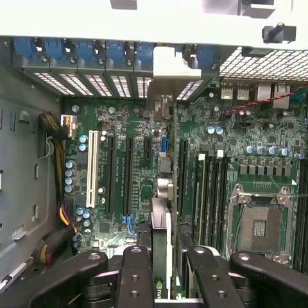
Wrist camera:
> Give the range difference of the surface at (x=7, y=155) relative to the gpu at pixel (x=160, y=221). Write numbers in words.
Forty-two millimetres.
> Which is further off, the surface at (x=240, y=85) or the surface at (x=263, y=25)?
The surface at (x=240, y=85).
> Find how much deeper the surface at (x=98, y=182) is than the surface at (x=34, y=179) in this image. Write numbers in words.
Sixty millimetres.
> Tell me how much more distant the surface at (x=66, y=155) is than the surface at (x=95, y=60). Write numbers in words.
One hundred nine millimetres.
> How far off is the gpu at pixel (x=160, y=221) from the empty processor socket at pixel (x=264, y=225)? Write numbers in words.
Two hundred nine millimetres.
